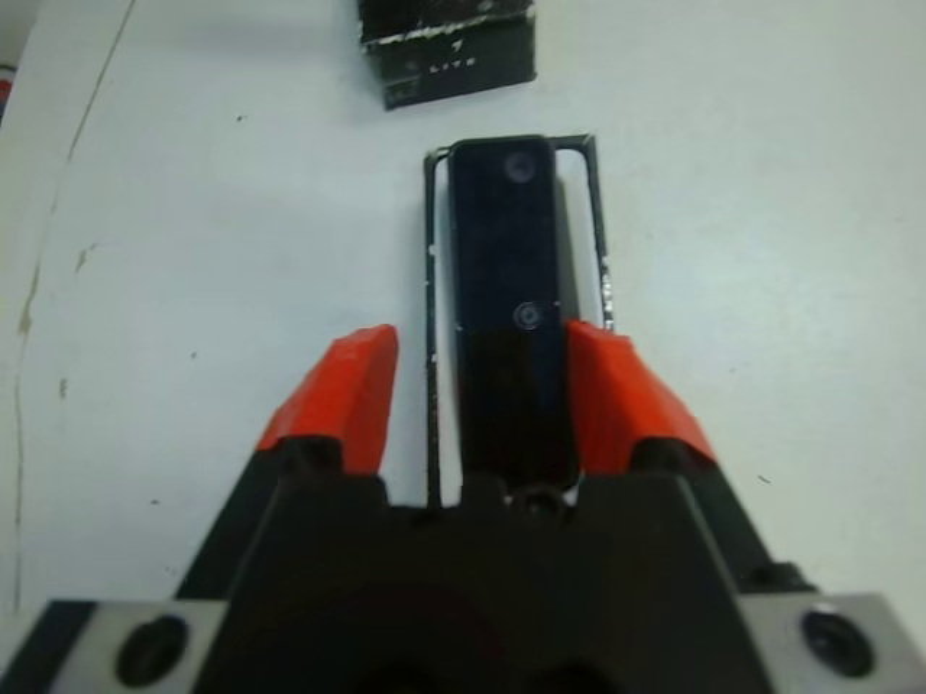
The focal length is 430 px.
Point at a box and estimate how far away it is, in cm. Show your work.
Location: (431, 49)
Opposite edges: (365, 54), (533, 54)
Size in the image = 533 - 365 = 168 px
Actual size: about 5.1 cm
Depth = focal length * actual size / size in the image = 430 * 5.1 / 168 = 13.1 cm
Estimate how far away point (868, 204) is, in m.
0.126
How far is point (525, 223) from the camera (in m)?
0.112
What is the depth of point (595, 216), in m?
0.114
